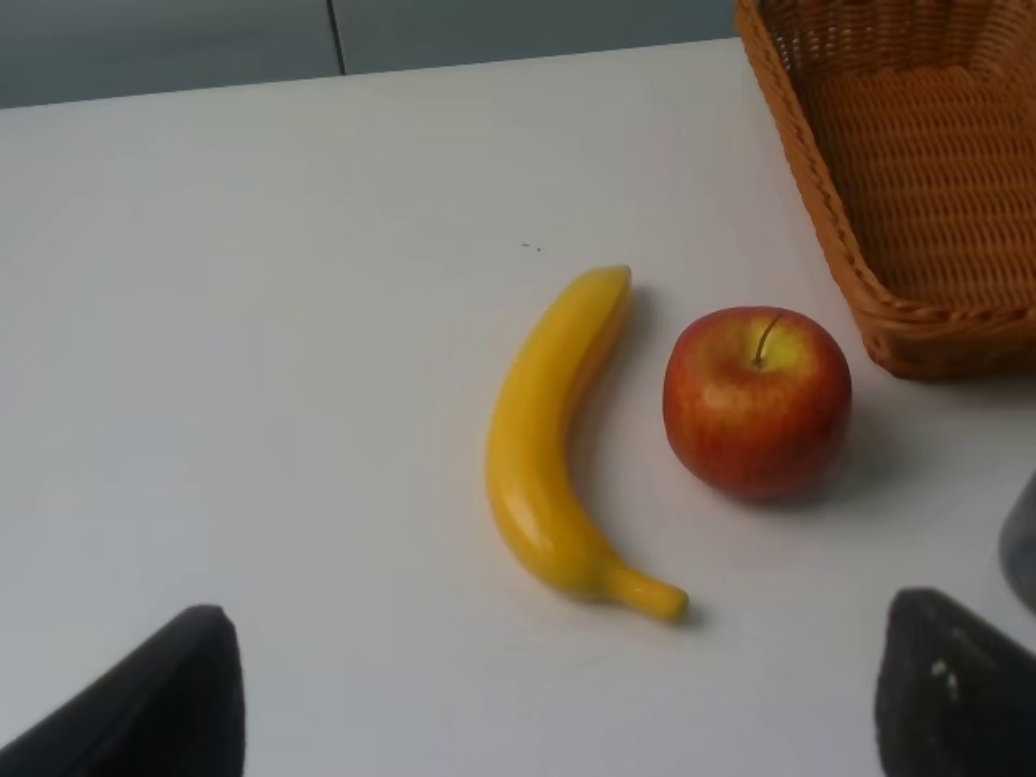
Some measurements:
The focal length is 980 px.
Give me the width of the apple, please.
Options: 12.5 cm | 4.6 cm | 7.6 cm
7.6 cm
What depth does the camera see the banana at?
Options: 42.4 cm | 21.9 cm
42.4 cm
